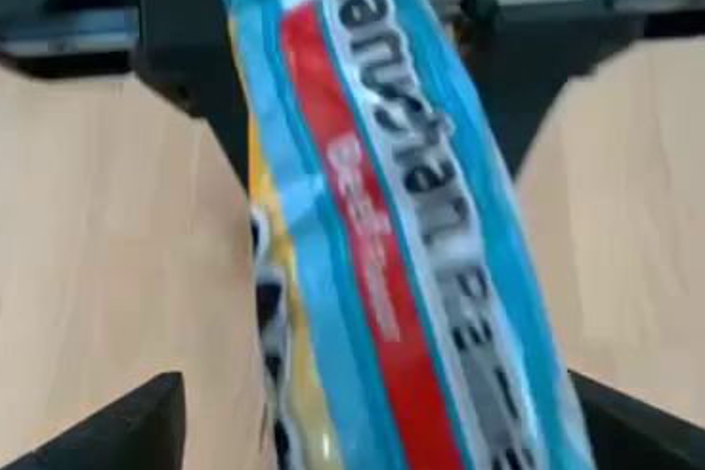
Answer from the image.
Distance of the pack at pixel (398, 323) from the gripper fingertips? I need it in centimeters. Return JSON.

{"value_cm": 4.8}

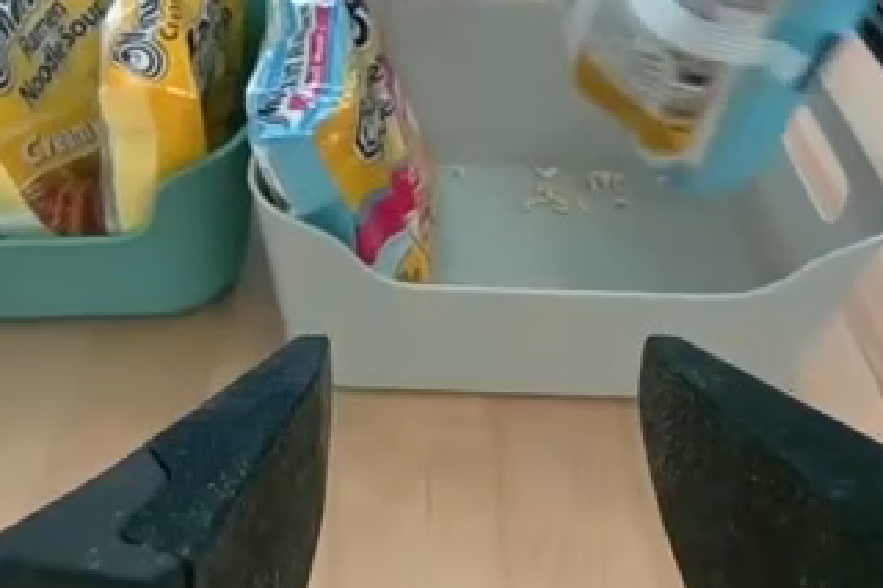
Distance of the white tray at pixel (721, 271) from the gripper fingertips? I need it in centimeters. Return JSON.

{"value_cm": 27.8}

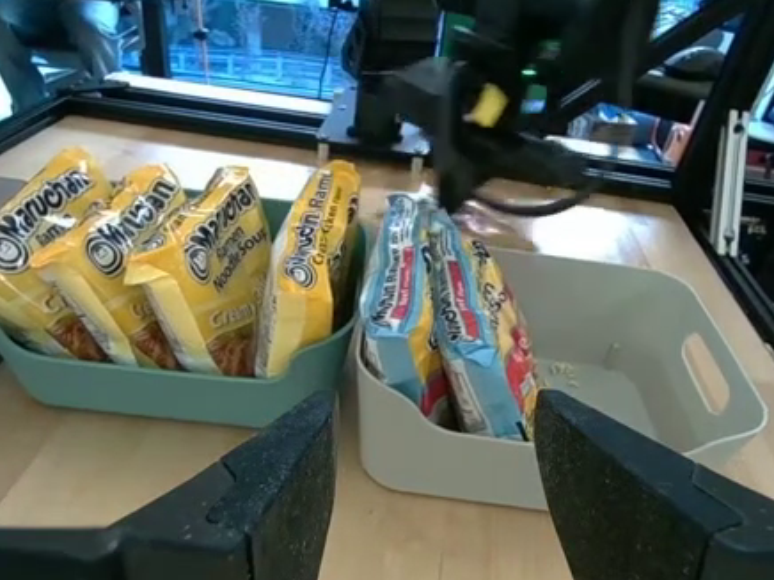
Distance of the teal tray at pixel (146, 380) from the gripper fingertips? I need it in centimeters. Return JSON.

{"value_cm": 22.7}

